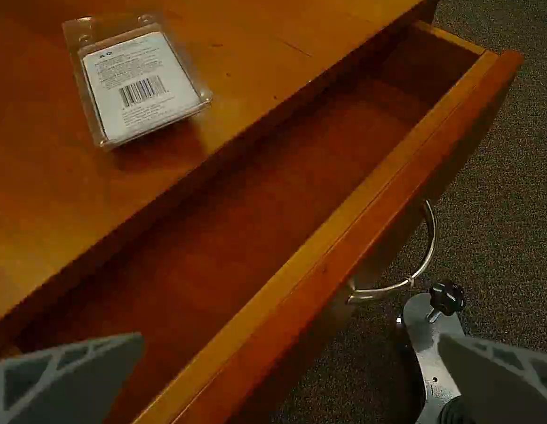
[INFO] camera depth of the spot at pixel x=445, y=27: 61 in.
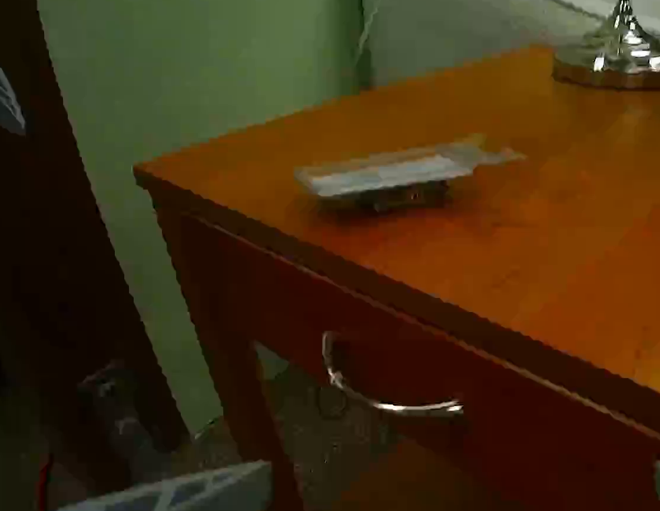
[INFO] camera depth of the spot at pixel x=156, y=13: 34 in.
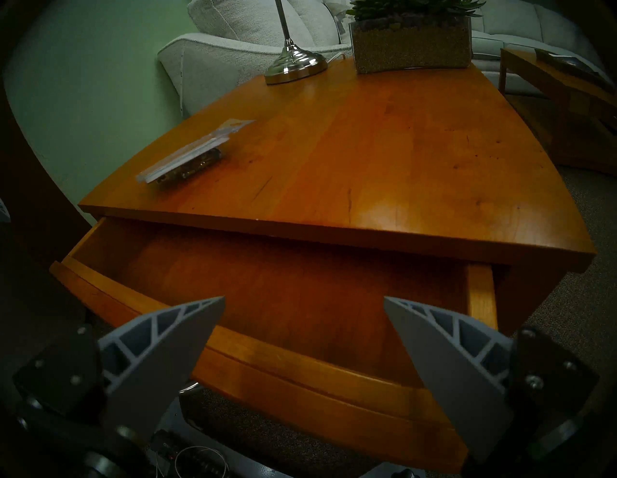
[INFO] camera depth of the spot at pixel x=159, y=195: 9 in.
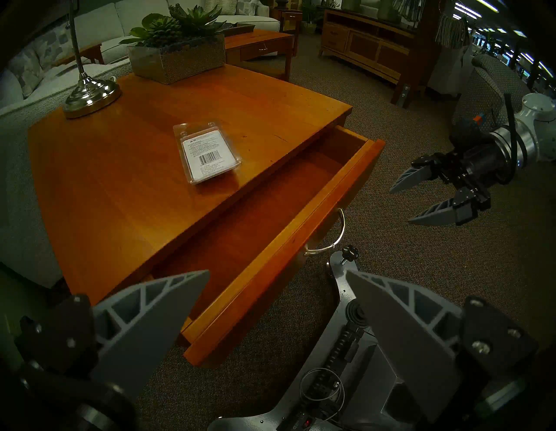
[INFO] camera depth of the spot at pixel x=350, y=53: 96 in.
